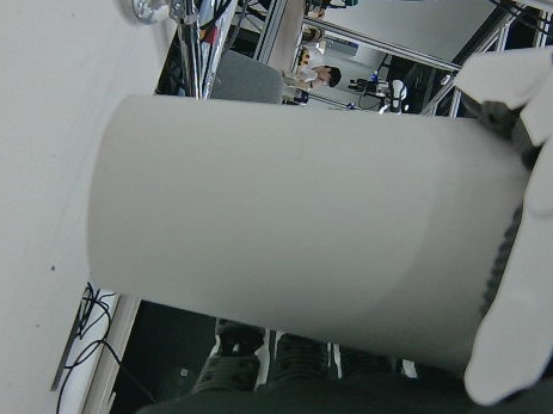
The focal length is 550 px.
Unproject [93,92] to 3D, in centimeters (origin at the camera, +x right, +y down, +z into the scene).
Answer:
(-12.8, -8.0, 40.4)

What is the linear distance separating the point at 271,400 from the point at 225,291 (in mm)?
27

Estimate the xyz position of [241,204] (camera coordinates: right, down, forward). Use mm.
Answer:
(-7, 0, 121)

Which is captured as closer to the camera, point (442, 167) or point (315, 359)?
point (442, 167)

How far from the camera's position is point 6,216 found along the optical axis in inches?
12.91

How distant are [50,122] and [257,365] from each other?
0.818 ft

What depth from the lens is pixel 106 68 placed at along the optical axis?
414mm

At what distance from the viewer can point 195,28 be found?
21.07 inches

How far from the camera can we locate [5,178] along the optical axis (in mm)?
315

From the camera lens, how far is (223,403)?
0.119 meters

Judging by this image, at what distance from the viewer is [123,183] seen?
0.420ft

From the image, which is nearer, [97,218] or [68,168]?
[97,218]

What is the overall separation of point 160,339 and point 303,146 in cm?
60.0

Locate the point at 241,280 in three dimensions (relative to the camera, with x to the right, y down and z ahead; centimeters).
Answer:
(-0.8, 1.7, 12.7)

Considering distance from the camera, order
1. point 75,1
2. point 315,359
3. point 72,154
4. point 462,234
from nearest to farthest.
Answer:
1. point 462,234
2. point 315,359
3. point 75,1
4. point 72,154

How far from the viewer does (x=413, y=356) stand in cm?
13.2

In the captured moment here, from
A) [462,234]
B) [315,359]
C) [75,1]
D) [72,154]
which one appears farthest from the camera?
[72,154]

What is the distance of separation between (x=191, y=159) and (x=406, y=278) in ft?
0.178

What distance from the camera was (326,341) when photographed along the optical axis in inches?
5.53

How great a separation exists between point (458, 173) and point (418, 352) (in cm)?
4.4

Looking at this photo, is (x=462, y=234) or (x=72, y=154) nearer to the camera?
(x=462, y=234)

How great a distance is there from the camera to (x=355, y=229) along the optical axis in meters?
0.117

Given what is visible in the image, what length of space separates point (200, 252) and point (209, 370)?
0.165 ft
